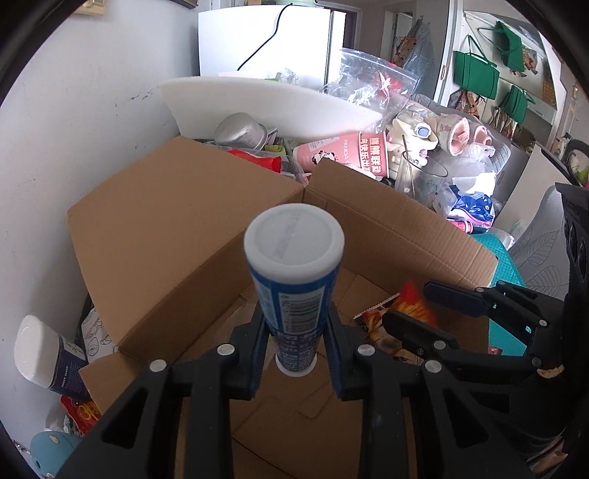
The camera is separated from the open cardboard box at (177, 236) by 176 mm.
The range from the camera to the surface at (156, 163) is 257 mm.
The camera's distance to the blue snack tube at (291, 291) comes out to 61 mm.
